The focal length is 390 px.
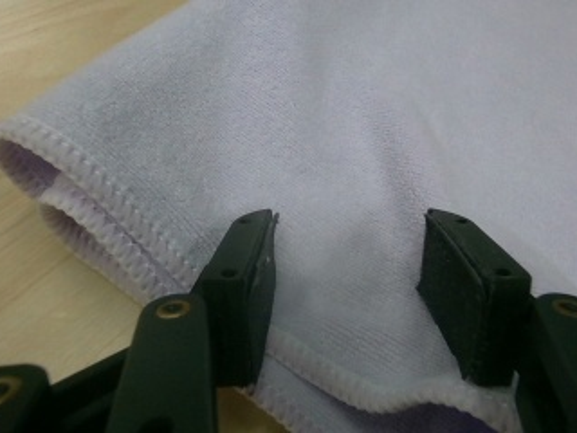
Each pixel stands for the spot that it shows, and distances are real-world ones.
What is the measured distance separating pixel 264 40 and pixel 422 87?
0.069 meters

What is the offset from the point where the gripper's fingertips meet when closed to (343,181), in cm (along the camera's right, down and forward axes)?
(0.0, -1.8, 0.2)

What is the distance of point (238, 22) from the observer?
131 mm

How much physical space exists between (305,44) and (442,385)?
12.2 cm

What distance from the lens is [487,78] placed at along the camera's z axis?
17.3 centimetres

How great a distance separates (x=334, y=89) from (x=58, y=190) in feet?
0.303

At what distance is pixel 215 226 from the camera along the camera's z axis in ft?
0.317

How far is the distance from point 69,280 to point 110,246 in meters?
0.031

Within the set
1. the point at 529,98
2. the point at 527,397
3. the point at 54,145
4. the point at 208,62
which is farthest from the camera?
the point at 529,98

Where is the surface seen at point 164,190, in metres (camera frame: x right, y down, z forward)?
(-0.029, -0.006, 0.094)

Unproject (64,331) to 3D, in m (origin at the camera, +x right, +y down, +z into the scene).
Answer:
(-0.056, 0.029, 0.102)

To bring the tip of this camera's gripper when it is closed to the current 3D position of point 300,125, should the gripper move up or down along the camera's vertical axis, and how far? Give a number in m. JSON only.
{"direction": "up", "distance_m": 0.036}

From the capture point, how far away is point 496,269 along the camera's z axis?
70mm

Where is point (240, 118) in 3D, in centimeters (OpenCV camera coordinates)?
(-1.4, -2.9, 11.5)

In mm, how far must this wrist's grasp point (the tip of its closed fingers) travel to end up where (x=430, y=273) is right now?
28

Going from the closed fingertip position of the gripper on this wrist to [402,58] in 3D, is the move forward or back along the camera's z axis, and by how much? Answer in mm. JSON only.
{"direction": "forward", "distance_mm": 51}

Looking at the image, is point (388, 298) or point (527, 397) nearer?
point (527, 397)

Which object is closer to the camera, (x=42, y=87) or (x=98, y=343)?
(x=98, y=343)

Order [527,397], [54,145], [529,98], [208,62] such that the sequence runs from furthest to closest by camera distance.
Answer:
[529,98], [208,62], [54,145], [527,397]

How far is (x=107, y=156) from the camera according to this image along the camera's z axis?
0.090 m

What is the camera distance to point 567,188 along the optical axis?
154mm

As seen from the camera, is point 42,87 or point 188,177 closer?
point 188,177

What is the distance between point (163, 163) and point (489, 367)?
0.275ft

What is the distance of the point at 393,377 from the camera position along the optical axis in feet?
0.281

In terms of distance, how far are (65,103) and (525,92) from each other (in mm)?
184

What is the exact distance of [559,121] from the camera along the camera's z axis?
172mm

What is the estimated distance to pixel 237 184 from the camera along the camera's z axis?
103 mm
